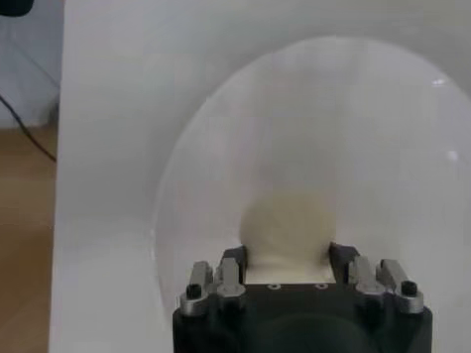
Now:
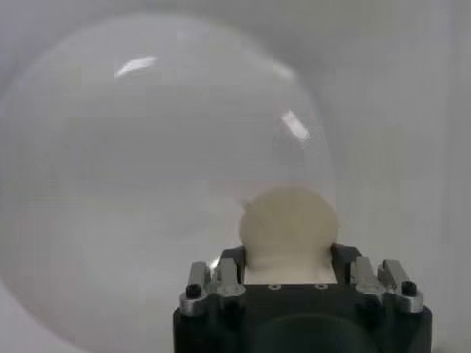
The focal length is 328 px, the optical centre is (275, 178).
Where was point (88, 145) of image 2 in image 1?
[252, 180]
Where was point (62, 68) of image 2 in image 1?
[238, 98]
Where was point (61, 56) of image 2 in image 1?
[239, 85]
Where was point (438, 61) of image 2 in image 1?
out of view
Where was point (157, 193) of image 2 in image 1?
hidden
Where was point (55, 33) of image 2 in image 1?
[227, 59]
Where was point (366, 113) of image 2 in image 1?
out of view
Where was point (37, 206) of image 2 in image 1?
[200, 244]
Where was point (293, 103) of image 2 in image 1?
[463, 138]
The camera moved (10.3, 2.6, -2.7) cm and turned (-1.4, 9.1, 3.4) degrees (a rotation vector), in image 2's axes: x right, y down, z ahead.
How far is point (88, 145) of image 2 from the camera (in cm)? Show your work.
Same point in image 1: (252, 180)
Lens distortion: small
Corrected for the turn = (252, 180) rotated by (1.4, -9.1, -3.4) degrees = (199, 175)
Parallax in x = 199 - 88 = 111 px
Pixels from centre = 199 - 275 = -76 px
Depth = (focal length * move right - pixels from centre * move ahead) / parallax = (328 * 10.3 - (-76) * (-2.7)) / 111 = (3378.4 - 205.2) / 111 = 3173.2 / 111 = 28.6 cm
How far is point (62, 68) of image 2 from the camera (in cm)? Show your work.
Same point in image 1: (238, 98)
Lens distortion: small
Corrected for the turn = (238, 98) rotated by (1.4, -9.1, -3.4) degrees = (178, 91)
Parallax in x = 178 - 62 = 116 px
Pixels from centre = 178 - 275 = -97 px
Depth = (focal length * move right - pixels from centre * move ahead) / parallax = (328 * 10.3 - (-97) * (-2.7)) / 116 = (3378.4 - 261.9) / 116 = 3116.5 / 116 = 26.9 cm
